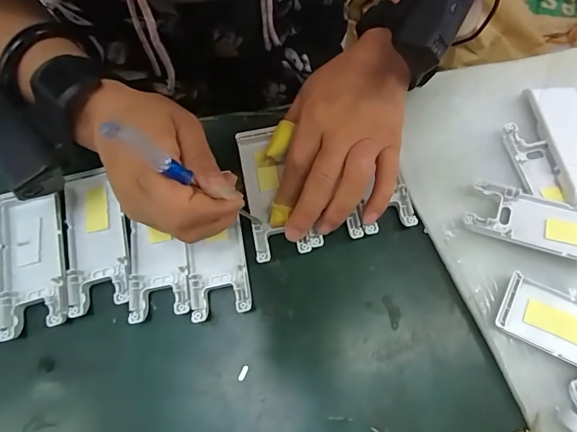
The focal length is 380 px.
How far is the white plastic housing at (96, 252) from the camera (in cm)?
26.9
